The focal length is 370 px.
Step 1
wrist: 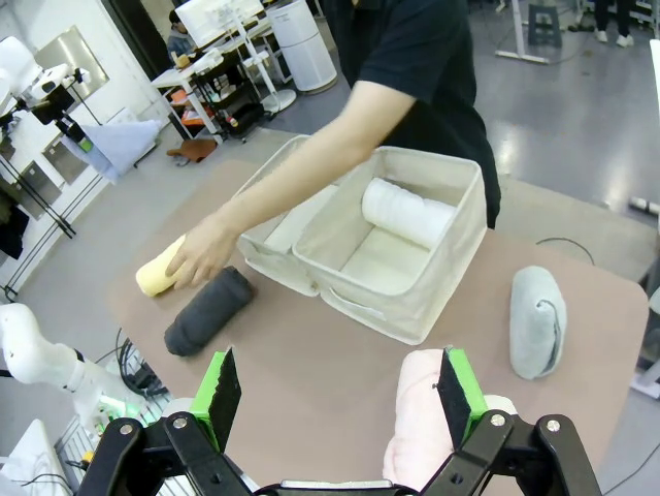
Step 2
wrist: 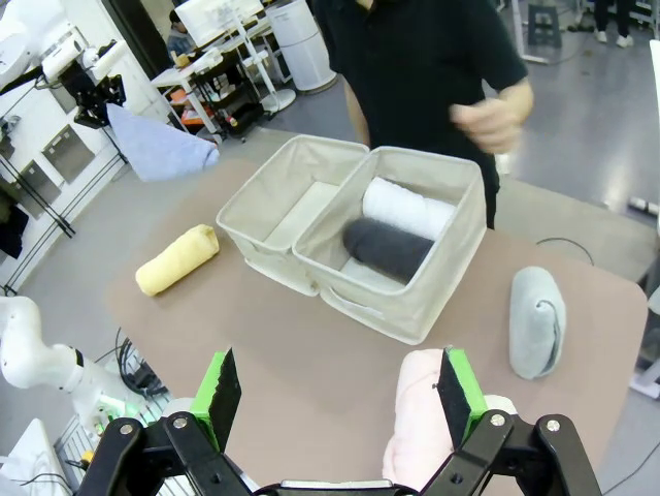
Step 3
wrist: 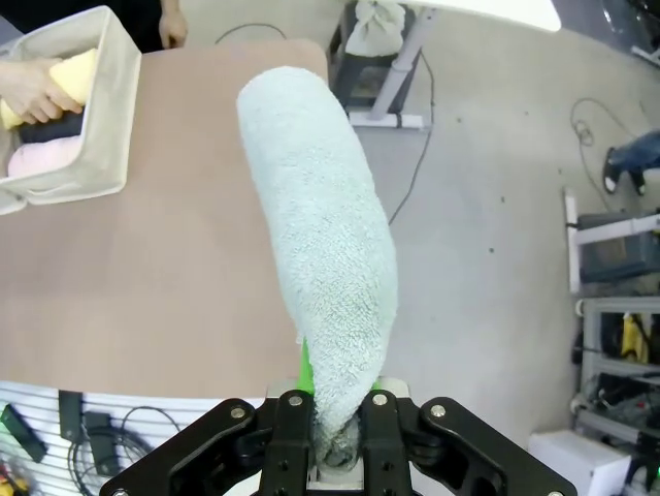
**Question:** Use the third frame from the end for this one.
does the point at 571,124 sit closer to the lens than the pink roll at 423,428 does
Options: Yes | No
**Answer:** No

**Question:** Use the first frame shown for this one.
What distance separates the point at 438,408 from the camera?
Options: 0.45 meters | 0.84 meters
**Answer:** 0.45 meters

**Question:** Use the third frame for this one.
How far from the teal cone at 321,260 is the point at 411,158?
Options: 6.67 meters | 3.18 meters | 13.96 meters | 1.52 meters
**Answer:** 1.52 meters

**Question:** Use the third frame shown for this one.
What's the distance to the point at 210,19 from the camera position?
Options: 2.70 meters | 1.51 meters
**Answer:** 1.51 meters

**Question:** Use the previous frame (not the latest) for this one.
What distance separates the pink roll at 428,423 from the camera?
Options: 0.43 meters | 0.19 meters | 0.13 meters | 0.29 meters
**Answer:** 0.43 meters

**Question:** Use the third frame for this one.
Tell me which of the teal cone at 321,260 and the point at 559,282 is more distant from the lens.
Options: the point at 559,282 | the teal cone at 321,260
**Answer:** the point at 559,282

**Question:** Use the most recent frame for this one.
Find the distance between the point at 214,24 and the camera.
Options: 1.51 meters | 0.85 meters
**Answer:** 1.51 meters

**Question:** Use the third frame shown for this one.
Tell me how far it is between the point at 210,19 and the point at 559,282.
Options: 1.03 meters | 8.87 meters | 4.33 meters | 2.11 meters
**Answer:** 2.11 meters

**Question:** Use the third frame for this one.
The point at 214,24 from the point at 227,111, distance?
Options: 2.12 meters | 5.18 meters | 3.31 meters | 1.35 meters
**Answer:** 1.35 meters

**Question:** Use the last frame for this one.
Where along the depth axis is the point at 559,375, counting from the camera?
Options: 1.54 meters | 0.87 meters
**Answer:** 1.54 meters

